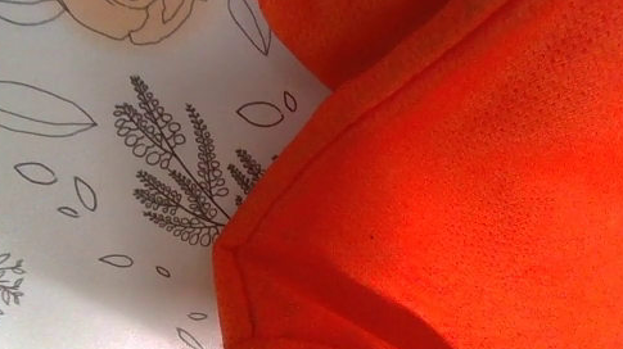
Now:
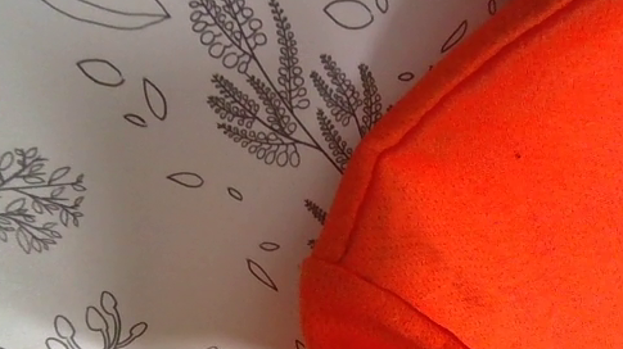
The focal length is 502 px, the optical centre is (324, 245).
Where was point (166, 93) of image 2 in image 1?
[95, 188]
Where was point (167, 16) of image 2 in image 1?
[94, 124]
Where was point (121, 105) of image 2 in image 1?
[55, 200]
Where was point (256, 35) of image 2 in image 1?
[175, 136]
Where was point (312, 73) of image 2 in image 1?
[229, 166]
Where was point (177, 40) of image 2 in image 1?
[104, 144]
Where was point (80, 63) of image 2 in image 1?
[17, 166]
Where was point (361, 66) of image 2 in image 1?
[274, 157]
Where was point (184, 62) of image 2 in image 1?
[110, 161]
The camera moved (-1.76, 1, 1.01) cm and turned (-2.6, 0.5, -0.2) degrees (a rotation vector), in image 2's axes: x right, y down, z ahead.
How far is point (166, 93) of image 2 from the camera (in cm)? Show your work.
Same point in image 1: (95, 188)
Lens distortion: small
With the camera's turn undone = (95, 188) rotated by (2.6, -0.5, 0.2) degrees = (88, 164)
Parallax in x = 88 − 166 = -78 px
Pixels from centre = 88 − 324 = -236 px
Depth = (focal length × move right − pixels from centre × move ahead) ÷ parallax = (502 × (-1.76) − (-236) × 1.01) ÷ (-78) = (-883.52 − (-238.36)) ÷ (-78) = -645.16 ÷ (-78) = 8.3 cm
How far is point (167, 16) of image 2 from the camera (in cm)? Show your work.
Same point in image 1: (94, 124)
Lens distortion: small
With the camera's turn undone = (94, 124) rotated by (2.6, -0.5, 0.2) degrees = (86, 98)
Parallax in y = 98 − 16 = 82 px
Pixels from centre = 98 − 245 = -147 px
Depth = (focal length × move down − pixels from centre × move ahead) ÷ parallax = (502 × 1 − (-147) × 1.01) ÷ 82 = (502 − (-148.47)) ÷ 82 = 650.47 ÷ 82 = 7.9 cm
